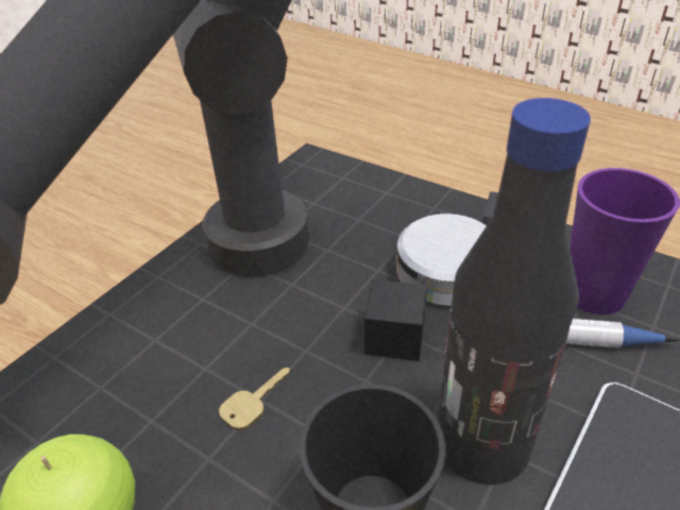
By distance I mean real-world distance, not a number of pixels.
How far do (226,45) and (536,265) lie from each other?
0.250 meters

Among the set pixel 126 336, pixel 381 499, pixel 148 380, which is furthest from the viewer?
pixel 126 336

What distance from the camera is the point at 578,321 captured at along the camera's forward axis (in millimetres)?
439

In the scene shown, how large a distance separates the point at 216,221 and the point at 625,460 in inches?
14.04

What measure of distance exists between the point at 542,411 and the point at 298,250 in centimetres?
25.7

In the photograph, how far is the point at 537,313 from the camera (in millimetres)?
272

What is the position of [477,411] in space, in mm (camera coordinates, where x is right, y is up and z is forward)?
(74, -84, 323)

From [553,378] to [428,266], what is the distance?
16.7 centimetres

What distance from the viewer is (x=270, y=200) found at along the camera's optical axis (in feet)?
1.627

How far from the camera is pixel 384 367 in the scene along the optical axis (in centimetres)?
43.7

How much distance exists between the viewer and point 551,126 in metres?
0.230

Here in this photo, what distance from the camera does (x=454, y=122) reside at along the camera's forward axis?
8.530 feet

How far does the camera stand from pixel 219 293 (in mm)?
502

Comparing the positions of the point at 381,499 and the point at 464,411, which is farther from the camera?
the point at 381,499

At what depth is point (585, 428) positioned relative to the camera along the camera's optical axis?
383 millimetres

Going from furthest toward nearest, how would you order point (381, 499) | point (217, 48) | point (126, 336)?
point (126, 336) > point (217, 48) > point (381, 499)

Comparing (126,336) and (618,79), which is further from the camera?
(618,79)

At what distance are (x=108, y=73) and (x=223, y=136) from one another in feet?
0.526

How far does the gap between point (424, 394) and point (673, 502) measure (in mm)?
157

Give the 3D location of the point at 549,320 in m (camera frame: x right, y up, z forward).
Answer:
(0.096, -0.030, 0.275)

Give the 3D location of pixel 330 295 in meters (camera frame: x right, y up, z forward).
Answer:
(-0.007, -0.034, 0.495)

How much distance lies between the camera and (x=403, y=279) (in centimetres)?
49.1
